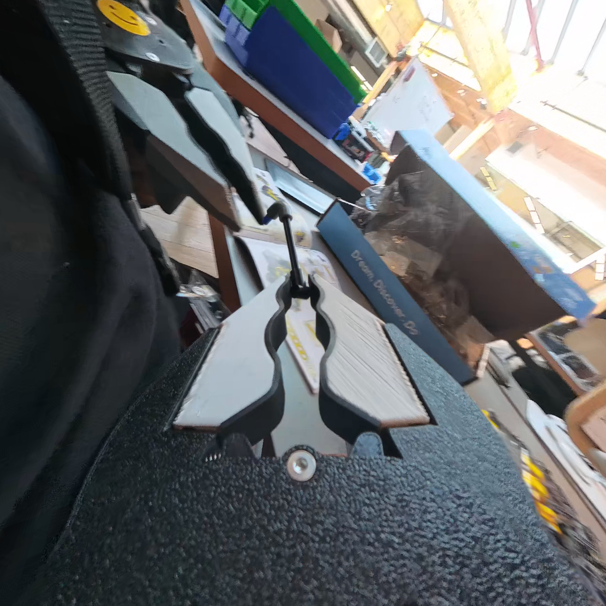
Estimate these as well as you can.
**how far between pixel <64, 243> and pixel <157, 64>
(Unit: cm)**
roughly 13.8 cm

**how far between pixel <465, 25> and pixel <583, 141>
(Unit: cm)**
roughly 297.0 cm

**how far between pixel <411, 383> and pixel <594, 294>
(Unit: cm)**
roughly 678.4 cm

**does pixel <411, 383> exceed 5.2 cm in distance from the camera**
yes

**Estimate depth: pixel <465, 25>. (Unit: cm)**
roughly 452.4 cm

